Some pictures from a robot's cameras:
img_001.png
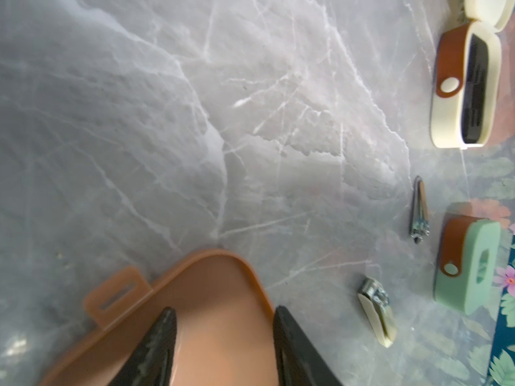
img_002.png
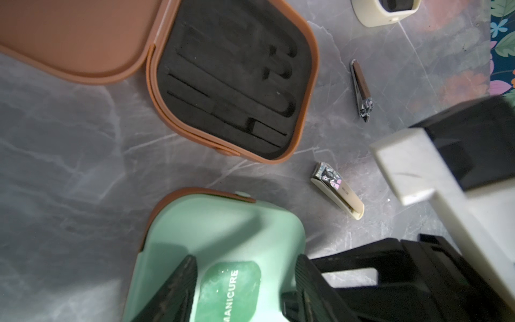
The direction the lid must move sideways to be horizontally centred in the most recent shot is right.
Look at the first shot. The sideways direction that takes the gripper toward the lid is right.
